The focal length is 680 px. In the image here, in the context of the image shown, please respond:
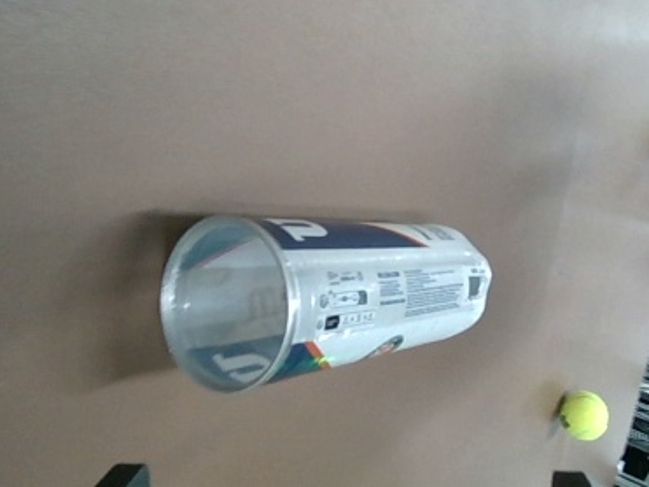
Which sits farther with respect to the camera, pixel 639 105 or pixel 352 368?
pixel 639 105

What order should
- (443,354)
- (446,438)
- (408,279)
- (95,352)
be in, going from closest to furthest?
1. (95,352)
2. (408,279)
3. (443,354)
4. (446,438)

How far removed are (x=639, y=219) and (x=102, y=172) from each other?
92.0 cm

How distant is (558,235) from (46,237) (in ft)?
1.91

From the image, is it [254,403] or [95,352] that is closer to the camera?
[95,352]

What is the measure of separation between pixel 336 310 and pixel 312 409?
14.8cm

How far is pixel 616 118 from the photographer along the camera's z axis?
2.520 feet

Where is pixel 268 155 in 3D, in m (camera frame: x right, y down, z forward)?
(-0.027, -0.043, 0.339)

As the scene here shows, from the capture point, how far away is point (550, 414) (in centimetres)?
88.4

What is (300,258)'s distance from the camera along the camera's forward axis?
29.0cm

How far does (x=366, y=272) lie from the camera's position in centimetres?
31.9

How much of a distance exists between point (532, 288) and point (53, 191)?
1.796 ft

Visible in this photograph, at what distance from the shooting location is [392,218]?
445mm

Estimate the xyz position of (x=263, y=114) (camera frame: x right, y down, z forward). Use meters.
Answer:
(-0.028, -0.061, 0.329)

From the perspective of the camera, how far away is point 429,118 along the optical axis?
446 millimetres

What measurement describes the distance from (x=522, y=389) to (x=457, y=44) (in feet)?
1.50

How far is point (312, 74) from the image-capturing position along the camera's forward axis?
0.35 meters

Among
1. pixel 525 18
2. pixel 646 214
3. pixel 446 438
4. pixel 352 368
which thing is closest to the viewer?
pixel 352 368

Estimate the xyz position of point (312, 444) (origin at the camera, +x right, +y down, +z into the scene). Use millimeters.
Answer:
(-7, 129, 439)

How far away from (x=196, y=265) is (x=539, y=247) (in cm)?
46.2

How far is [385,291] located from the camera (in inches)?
12.98

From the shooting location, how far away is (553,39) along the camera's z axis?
0.57 metres

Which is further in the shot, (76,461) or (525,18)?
(525,18)
